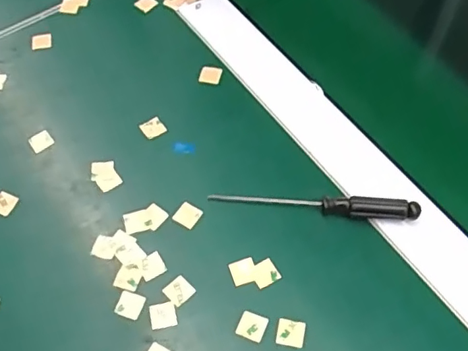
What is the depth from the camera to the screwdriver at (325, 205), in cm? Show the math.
Edge pixels: (207, 197), (421, 211)
Actual span across the view: about 13.8 cm
Span in the image = sqrt((421 - 207)^2 + (211 - 197)^2) = 214 px
Focal length: about 530 px
Depth = focal length * actual span / span in the image = 530 * 13.8 / 214 = 34.2 cm
